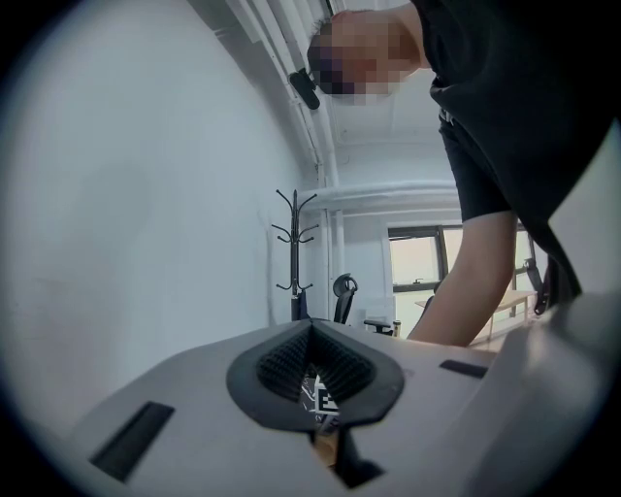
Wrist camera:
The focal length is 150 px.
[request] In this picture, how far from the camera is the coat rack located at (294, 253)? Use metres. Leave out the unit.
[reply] 1.01
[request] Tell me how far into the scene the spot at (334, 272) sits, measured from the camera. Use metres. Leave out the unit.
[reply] 1.81
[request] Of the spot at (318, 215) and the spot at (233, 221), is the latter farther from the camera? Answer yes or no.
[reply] No.
